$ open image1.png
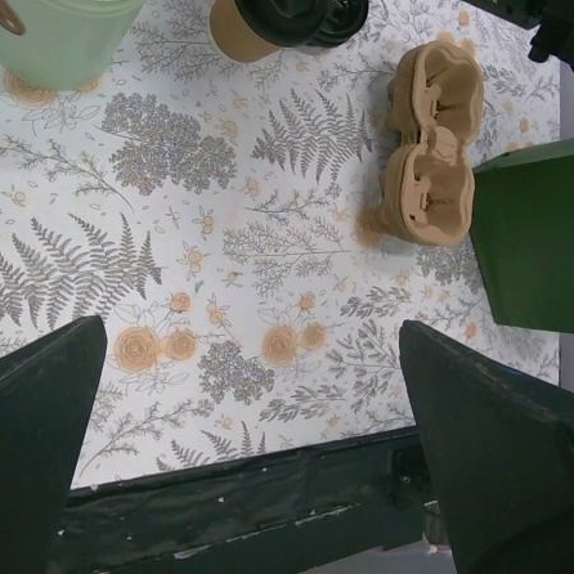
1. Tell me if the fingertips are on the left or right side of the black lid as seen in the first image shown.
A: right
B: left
B: left
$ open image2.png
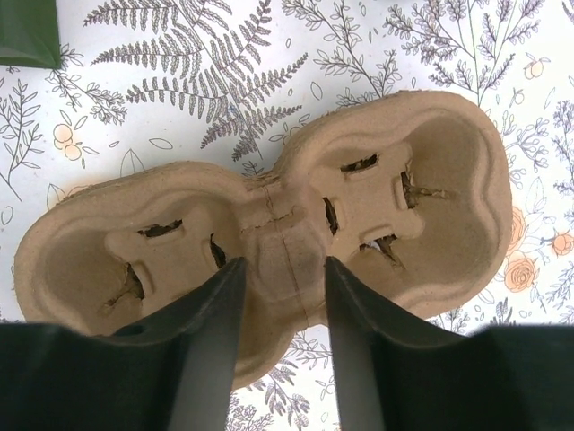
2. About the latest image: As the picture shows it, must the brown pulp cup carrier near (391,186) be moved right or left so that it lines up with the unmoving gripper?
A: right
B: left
B: left
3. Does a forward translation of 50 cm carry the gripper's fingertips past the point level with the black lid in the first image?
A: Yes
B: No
A: Yes
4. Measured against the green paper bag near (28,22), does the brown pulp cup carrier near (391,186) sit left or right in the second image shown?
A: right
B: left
A: right
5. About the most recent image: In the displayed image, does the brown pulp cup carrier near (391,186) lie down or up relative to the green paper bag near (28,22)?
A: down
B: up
A: down
